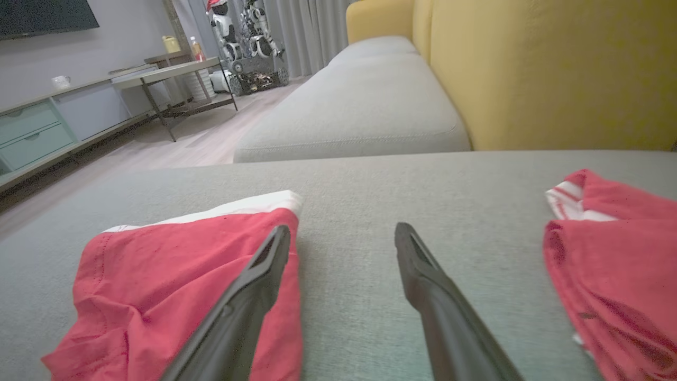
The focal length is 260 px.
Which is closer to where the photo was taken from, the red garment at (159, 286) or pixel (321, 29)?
In the comparison between the red garment at (159, 286) and pixel (321, 29), the closer to the camera is the red garment at (159, 286).
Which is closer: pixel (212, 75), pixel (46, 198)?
Looking at pixel (212, 75) and pixel (46, 198), the camera sits closer to pixel (46, 198).
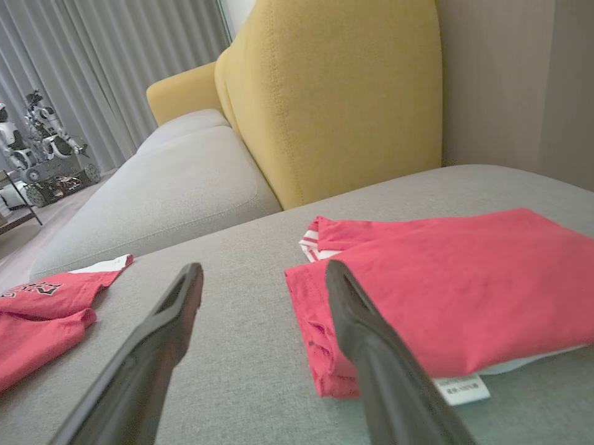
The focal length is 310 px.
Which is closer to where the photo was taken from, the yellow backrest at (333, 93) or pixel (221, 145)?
In the comparison between the yellow backrest at (333, 93) and pixel (221, 145), the closer to the camera is the yellow backrest at (333, 93).
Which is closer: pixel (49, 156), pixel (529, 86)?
Looking at pixel (49, 156) and pixel (529, 86), the camera sits closer to pixel (529, 86).
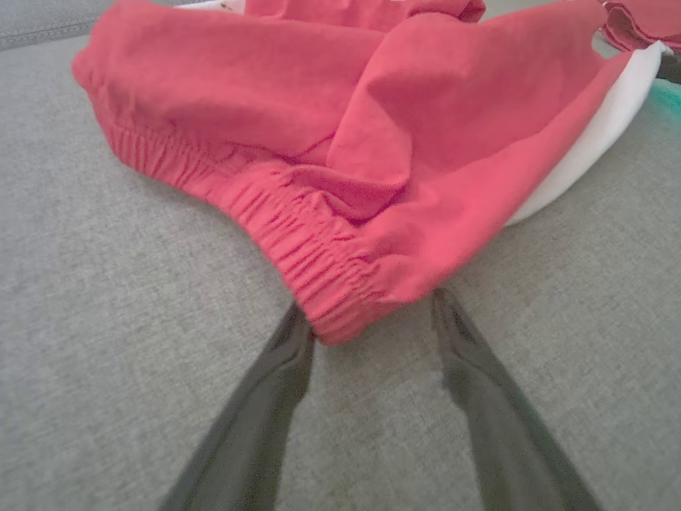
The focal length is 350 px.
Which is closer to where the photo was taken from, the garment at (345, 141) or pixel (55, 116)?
In the comparison between the garment at (345, 141) and pixel (55, 116), the closer to the camera is the garment at (345, 141).
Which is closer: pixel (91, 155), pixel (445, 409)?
Looking at pixel (91, 155) and pixel (445, 409), the camera sits closer to pixel (445, 409).
